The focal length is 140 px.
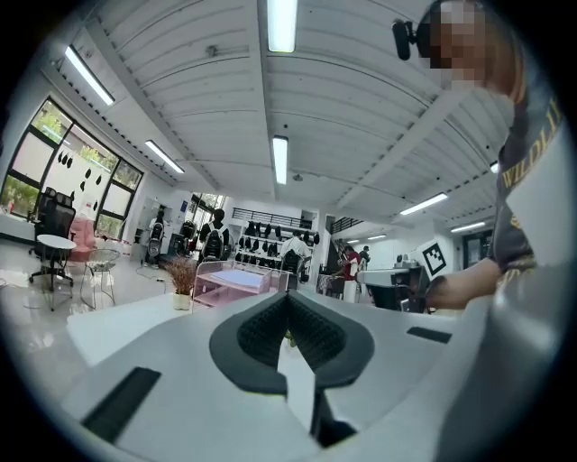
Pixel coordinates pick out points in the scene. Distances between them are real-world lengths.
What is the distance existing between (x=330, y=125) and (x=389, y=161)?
1067 millimetres

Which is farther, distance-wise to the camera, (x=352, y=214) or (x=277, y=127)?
(x=352, y=214)

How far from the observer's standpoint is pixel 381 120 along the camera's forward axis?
4.038 feet

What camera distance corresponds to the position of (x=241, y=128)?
5.909 feet

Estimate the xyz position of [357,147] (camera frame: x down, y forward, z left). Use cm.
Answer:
(-123.9, 179.7, -109.9)

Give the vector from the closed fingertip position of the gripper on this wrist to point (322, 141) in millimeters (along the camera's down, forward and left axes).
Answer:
(-1372, 1738, -538)

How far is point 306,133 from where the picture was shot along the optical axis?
1.749m

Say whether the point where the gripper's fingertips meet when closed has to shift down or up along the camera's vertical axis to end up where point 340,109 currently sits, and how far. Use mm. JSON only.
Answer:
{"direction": "up", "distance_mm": 1476}

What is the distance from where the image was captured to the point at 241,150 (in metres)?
2.316

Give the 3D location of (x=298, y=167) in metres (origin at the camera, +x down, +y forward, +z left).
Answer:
(-1.212, 2.616, -0.246)

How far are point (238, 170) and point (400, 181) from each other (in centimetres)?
364.4

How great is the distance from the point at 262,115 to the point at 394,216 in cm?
477.9

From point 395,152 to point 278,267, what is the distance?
313.5 cm

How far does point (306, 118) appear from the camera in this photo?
1510mm

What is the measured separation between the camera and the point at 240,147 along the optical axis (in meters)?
2.248

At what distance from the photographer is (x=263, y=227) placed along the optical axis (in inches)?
134.28

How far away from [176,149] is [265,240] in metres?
2.805

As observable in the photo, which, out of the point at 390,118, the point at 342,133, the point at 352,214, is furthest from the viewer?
the point at 352,214

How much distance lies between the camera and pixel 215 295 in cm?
41.0

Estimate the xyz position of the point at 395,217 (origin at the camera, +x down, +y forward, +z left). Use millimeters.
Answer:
(-341, 3866, -3659)

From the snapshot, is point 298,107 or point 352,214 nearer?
point 298,107

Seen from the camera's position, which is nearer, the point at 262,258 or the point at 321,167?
the point at 321,167

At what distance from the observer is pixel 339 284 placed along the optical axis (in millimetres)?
3121

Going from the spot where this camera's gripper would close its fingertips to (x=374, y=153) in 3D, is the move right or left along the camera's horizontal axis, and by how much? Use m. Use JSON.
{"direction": "right", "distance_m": 1.402}

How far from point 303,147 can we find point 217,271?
87.64 inches

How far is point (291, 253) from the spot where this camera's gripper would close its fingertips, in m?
2.193

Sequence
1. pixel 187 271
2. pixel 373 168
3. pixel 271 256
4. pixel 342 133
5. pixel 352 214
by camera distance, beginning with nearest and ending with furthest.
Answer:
pixel 187 271, pixel 342 133, pixel 373 168, pixel 271 256, pixel 352 214
